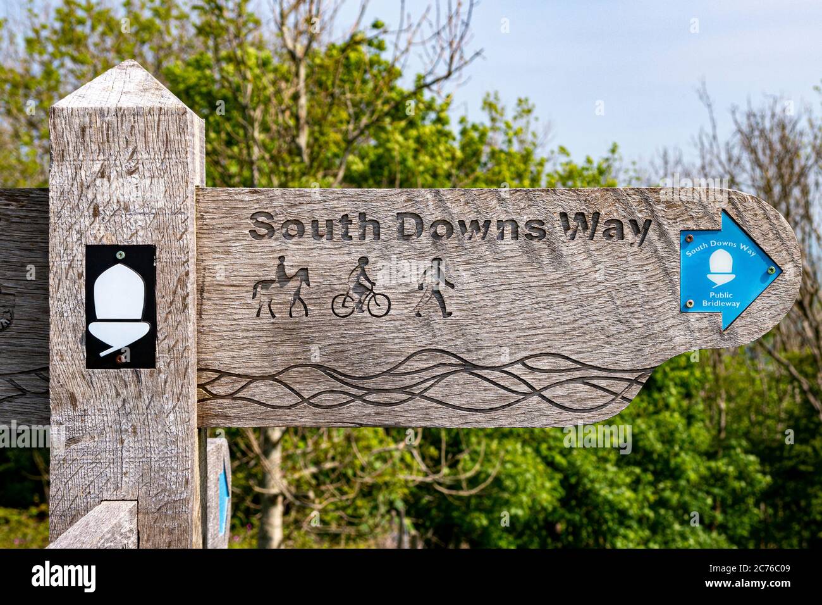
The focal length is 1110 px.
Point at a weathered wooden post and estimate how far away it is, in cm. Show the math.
Location: (151, 383)
Edge pixels: (122, 64), (141, 545)
Span in pixels = √((141 - 122)² + (545 - 64)²) = 481 px
True span ≈ 45.0 cm
Depth = focal length × true span / span in pixels = 1110 × 45.0 / 481 = 103.8 cm
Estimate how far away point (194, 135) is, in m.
1.05
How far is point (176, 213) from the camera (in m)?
1.04
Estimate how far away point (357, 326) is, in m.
1.06
